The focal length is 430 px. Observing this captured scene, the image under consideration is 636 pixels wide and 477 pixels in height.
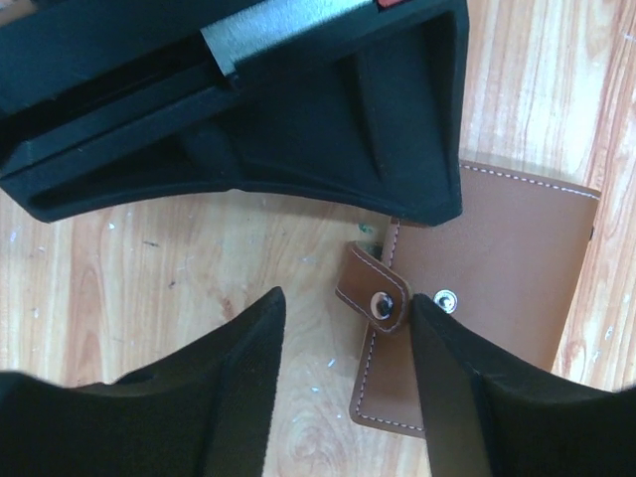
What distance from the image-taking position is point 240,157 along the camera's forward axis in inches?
4.06

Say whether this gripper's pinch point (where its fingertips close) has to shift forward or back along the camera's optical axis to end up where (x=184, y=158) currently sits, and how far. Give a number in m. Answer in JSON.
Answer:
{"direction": "back", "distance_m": 0.049}

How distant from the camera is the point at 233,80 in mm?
75

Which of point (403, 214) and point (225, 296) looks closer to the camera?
point (403, 214)

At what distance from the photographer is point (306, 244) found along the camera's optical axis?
177 millimetres

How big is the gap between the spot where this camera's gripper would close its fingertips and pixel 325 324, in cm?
3.7

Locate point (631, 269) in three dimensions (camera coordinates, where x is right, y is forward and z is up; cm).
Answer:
(13.3, 17.1, -1.3)

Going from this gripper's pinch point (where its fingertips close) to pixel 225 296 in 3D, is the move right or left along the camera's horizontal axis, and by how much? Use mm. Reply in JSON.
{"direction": "left", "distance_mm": 49}

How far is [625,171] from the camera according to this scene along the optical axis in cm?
16.6

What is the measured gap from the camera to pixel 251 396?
0.314 ft

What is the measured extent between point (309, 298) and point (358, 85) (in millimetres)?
103

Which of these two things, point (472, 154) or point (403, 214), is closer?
point (403, 214)

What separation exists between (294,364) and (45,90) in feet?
0.469

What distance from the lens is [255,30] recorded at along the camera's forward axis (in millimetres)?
70

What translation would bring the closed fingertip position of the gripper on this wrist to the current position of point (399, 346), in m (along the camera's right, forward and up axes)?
(0.019, 0.004, -0.019)

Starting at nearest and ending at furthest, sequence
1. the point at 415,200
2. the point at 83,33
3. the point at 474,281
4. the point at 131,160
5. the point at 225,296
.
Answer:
the point at 83,33 → the point at 131,160 → the point at 415,200 → the point at 474,281 → the point at 225,296

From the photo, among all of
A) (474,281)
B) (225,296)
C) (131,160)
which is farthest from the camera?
(225,296)

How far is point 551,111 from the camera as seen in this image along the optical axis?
16.4 cm

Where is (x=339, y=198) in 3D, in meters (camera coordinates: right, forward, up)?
(0.006, 0.123, 0.011)

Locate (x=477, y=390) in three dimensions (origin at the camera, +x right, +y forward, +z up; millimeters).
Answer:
(25, 66, -24)

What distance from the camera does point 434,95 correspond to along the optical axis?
0.108 meters

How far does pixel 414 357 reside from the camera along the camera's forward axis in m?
0.125

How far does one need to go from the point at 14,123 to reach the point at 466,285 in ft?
0.451

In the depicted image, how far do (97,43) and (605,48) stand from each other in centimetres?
18.0

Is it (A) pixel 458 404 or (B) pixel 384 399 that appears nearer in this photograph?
(A) pixel 458 404

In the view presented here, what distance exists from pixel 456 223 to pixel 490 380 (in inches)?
3.61

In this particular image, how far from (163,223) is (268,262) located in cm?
4.5
